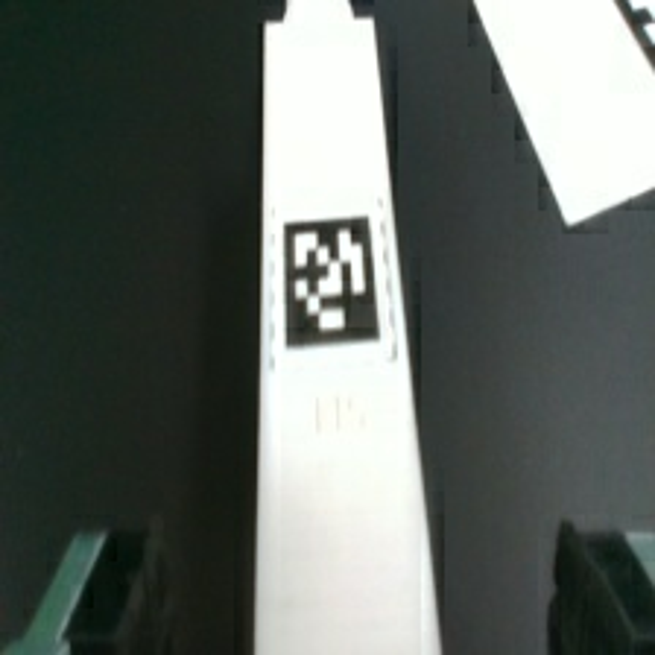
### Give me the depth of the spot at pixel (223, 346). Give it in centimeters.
13.2

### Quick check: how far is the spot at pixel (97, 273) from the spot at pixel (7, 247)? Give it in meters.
0.030

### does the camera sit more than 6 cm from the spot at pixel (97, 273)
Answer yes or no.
Yes

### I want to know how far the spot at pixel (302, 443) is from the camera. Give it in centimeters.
8.8

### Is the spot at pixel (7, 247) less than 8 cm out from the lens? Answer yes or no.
No

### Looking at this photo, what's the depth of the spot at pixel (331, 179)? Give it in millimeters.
110

